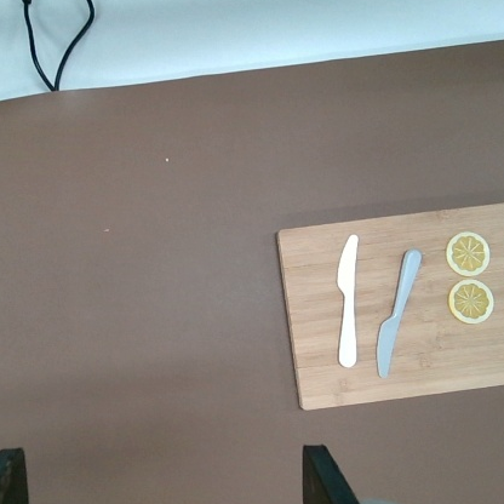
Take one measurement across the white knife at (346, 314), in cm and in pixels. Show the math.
Actual span ≈ 16.8 cm
Edge pixels: (346, 367), (347, 239)
Span in the image = √((347 - 346)² + (367 - 239)²) = 128 px
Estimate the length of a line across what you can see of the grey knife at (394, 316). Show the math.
Actual span ≈ 16.6 cm
Edge pixels: (378, 371), (414, 249)
Span in the image = √((414 - 378)² + (371 - 249)²) = 127 px
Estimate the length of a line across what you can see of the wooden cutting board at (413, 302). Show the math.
Actual span ≈ 23.5 cm
Edge pixels: (402, 216), (425, 393)
Span in the image = √((425 - 402)² + (393 - 216)²) = 178 px
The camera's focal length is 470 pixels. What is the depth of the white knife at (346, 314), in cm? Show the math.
Distance = focal length · actual span / span in the image = 470 · 16.8 / 128 = 61.7 cm
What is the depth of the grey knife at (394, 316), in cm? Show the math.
Distance = focal length · actual span / span in the image = 470 · 16.6 / 127 = 61.4 cm
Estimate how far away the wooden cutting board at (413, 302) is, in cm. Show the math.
Distance = focal length · actual span / span in the image = 470 · 23.5 / 178 = 62.1 cm
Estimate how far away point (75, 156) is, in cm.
64.7
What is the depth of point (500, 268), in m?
0.614
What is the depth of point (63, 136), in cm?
65.0
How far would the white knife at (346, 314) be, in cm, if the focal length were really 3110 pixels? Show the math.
Distance = focal length · actual span / span in the image = 3110 · 16.8 / 128 = 408.2 cm
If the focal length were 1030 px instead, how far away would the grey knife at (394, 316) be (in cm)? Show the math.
Distance = focal length · actual span / span in the image = 1030 · 16.6 / 127 = 134.6 cm
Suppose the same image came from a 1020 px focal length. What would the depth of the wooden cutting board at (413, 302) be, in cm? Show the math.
Distance = focal length · actual span / span in the image = 1020 · 23.5 / 178 = 134.7 cm
